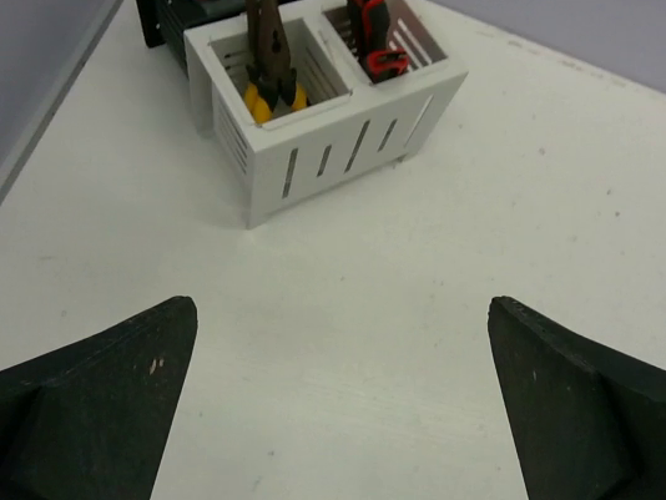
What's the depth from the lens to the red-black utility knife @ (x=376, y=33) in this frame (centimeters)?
roughly 35.4cm
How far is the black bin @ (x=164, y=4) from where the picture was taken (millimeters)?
roughly 384mm
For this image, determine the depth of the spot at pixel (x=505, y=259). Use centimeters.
roughly 47.2cm
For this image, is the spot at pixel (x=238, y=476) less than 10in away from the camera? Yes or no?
no
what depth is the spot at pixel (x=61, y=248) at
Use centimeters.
roughly 40.2cm
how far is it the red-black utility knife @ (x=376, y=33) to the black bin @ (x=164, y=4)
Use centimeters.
roughly 16.9cm
